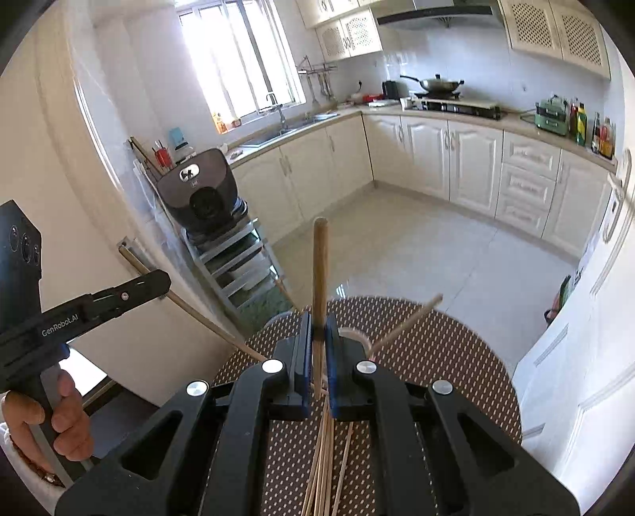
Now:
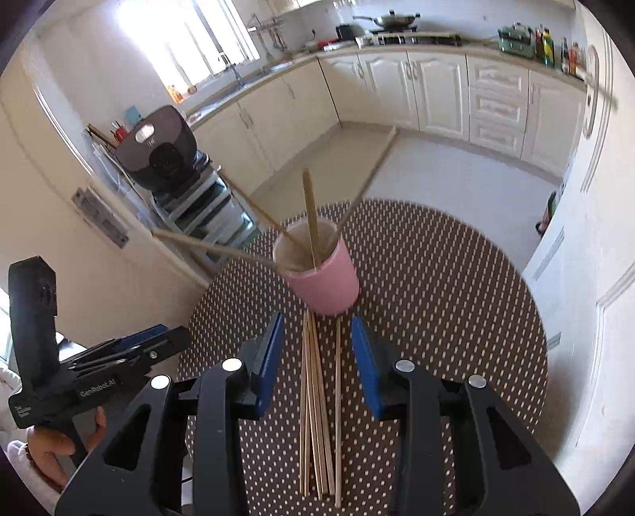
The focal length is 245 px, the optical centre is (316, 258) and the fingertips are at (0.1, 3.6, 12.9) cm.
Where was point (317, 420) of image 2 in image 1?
[323, 482]
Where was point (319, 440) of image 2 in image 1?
[322, 497]
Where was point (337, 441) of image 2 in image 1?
[336, 500]
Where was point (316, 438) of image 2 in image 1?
[319, 496]
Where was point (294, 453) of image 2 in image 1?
[299, 503]
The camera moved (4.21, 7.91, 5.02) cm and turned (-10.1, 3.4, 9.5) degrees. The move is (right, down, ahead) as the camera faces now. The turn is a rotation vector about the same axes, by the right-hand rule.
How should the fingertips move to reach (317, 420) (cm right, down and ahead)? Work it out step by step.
In image 1: (323, 482)
Lens distortion: too large to triangulate
Estimated depth ≈ 24.5 cm
Right of the camera ≈ 0.1 cm
Down from the camera ≈ 19.1 cm
From the fingertips = (right, down, depth) - fingertips = (0.1, 19.1, 24.5) - (0.1, 3.6, 12.9) = (0.0, 15.5, 11.6) cm
Would the fingertips close on that exact spot? no
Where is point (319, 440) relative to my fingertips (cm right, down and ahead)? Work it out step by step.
In image 1: (322, 497)
Lens distortion: too large to triangulate
Estimated depth ≈ 22.8 cm
Right of the camera ≈ 0.4 cm
Down from the camera ≈ 21.2 cm
From the fingertips = (right, down, depth) - fingertips = (0.4, 21.2, 22.8) - (0.1, 3.6, 12.9) = (0.3, 17.6, 9.9) cm
Would the fingertips close on that exact spot? no
